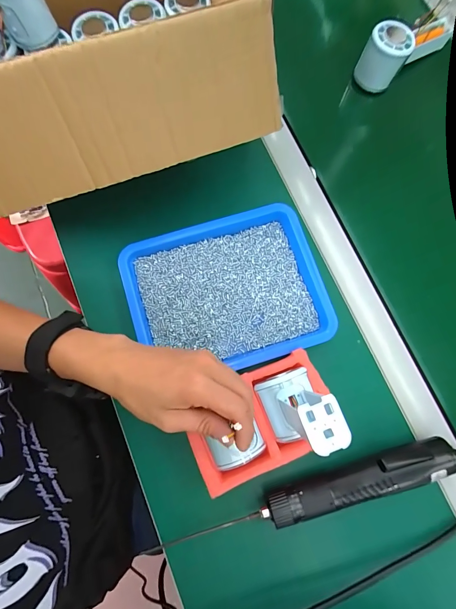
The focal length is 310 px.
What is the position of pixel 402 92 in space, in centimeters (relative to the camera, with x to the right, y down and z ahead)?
(35.2, -42.9, 63.5)

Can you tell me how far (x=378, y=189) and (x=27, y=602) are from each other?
970mm

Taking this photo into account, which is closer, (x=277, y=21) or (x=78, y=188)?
(x=78, y=188)

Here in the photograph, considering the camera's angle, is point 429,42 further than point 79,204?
Yes

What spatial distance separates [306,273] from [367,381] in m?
0.155

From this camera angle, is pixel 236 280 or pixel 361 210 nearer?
pixel 236 280

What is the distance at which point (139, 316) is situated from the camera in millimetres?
362

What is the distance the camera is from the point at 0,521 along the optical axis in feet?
0.783

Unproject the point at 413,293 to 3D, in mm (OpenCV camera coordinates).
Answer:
(547, -32, 929)

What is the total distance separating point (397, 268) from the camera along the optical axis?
36.69 inches

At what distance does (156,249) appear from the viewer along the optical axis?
14.75 inches

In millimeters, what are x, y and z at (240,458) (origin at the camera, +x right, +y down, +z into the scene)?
(12, 139, 285)

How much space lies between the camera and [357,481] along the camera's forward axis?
12.35 inches

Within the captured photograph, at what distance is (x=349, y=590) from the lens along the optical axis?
30.7 cm

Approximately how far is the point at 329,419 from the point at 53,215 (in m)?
0.373

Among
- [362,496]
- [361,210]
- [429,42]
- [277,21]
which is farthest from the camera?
[361,210]

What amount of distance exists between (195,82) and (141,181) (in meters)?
0.140

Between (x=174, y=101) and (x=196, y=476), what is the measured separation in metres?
0.375

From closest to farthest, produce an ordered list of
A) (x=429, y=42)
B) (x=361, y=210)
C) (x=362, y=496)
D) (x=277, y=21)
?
(x=362, y=496) < (x=429, y=42) < (x=277, y=21) < (x=361, y=210)

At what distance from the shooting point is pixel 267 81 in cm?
29.4

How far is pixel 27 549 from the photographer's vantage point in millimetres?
235

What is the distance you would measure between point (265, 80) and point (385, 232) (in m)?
0.745

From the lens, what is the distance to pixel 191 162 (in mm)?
381
